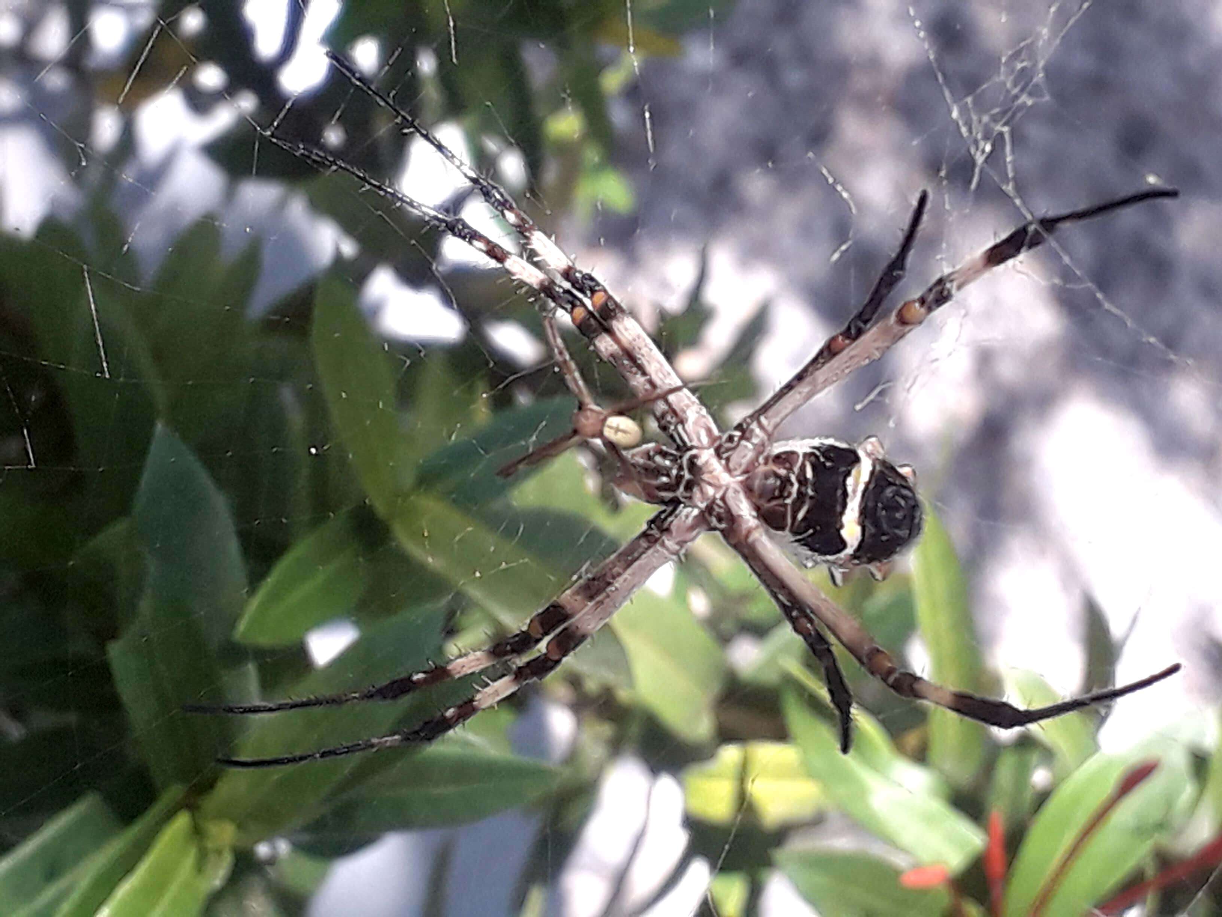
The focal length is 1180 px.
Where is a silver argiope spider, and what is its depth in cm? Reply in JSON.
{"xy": [707, 472], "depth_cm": 6.8}
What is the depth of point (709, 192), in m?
0.089
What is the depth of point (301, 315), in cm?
6.5
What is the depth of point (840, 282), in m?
0.090
